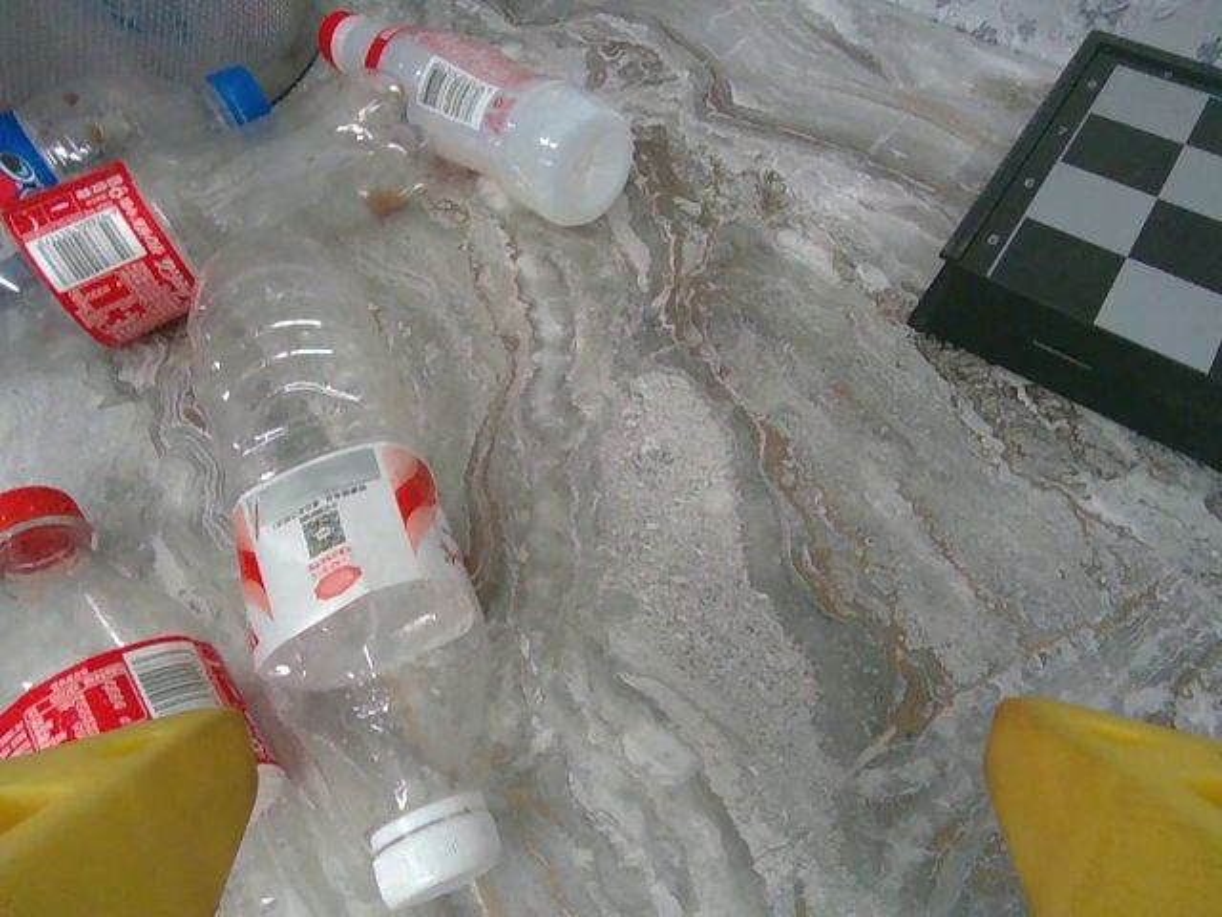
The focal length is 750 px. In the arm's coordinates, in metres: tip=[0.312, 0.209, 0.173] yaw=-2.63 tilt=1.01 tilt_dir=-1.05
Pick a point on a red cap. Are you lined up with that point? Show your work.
Red cap: at (335, 37)
Where the gripper would land if lowered straight down: (627, 851)
Error right in the picture ≈ -0.145 m
Error up in the picture ≈ 0.376 m
Picture right, in the arm's axes = (cos(yaw), sin(yaw)) = (cos(-2.63), sin(-2.63)) = (-0.872, -0.490)
Picture up, in the arm's axes = (-sin(yaw), cos(yaw)) = (0.490, -0.872)
Move = error right · picture right + error up · picture up = -0.145 · (-0.872, -0.490) + 0.376 · (0.490, -0.872) = (0.311, -0.257) m
New position = tip + move = (0.312, 0.209) + (0.311, -0.257) = (0.623, -0.048) m
Length of the move = √(0.311² + (-0.257)²) = 0.403 m
Lined up (within 0.02 m)? 0.403 ≥ 0.02, so no
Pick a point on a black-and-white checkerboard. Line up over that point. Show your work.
Black-and-white checkerboard: at (1125, 220)
Where the gripper would land if lowered straight down: (627, 851)
Error right in the picture ≈ 0.204 m
Error up in the picture ≈ 0.216 m
Picture right, in the arm's axes = (cos(yaw), sin(yaw)) = (cos(-2.63), sin(-2.63)) = (-0.872, -0.490)
Picture up, in the arm's axes = (-sin(yaw), cos(yaw)) = (0.490, -0.872)
Move = error right · picture right + error up · picture up = 0.204 · (-0.872, -0.490) + 0.216 · (0.490, -0.872) = (-0.072, -0.288) m
New position = tip + move = (0.312, 0.209) + (-0.072, -0.288) = (0.240, -0.079) m
Length of the move = √((-0.072)² + (-0.288)²) = 0.297 m
Lined up before moving (within 0.02 m)? 0.297 ≥ 0.02, so no
